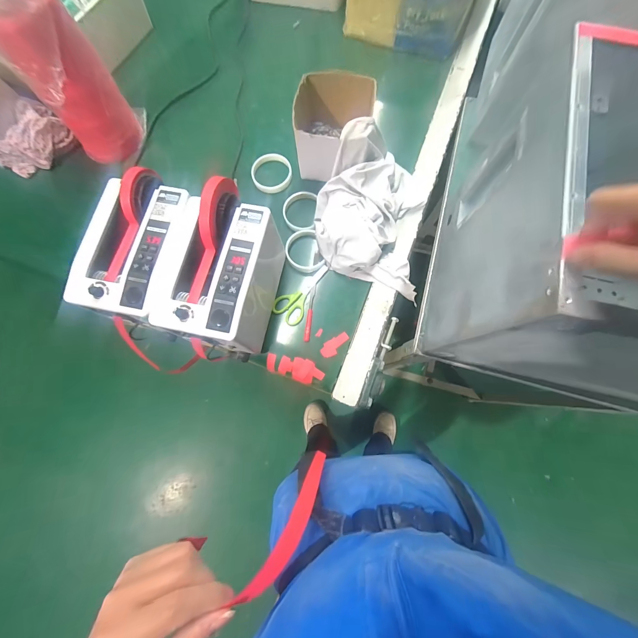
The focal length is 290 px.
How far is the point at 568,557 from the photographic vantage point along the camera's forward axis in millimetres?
1045

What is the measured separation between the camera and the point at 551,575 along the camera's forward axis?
1.028m

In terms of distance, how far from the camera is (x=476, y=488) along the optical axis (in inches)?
44.94

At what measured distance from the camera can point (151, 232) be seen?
441 mm

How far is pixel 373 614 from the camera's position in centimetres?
18.3

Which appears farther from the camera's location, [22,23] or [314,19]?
[314,19]

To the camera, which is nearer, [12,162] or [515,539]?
[12,162]

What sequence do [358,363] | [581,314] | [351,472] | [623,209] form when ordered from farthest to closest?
[358,363], [351,472], [581,314], [623,209]

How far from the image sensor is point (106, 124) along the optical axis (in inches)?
23.59

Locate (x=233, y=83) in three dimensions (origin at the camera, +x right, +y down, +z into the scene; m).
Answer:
(-0.201, -0.556, 0.690)

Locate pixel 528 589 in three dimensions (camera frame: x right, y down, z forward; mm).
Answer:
(133, 172, 185)

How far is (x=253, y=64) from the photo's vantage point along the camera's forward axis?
2.293 ft

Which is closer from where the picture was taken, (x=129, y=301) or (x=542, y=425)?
(x=129, y=301)

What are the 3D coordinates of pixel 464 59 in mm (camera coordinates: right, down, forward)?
(333, -591, 666)

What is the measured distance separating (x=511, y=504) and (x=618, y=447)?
0.488 metres

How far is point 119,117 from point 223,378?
40.69 inches

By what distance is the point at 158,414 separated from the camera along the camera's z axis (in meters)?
1.335

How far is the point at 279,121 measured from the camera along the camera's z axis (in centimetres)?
64.8

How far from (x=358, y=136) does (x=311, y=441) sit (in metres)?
1.007

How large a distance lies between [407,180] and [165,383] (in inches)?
49.59

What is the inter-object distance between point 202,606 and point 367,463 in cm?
27.8

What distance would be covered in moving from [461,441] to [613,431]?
0.594m

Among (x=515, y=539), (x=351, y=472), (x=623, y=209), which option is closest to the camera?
(x=623, y=209)
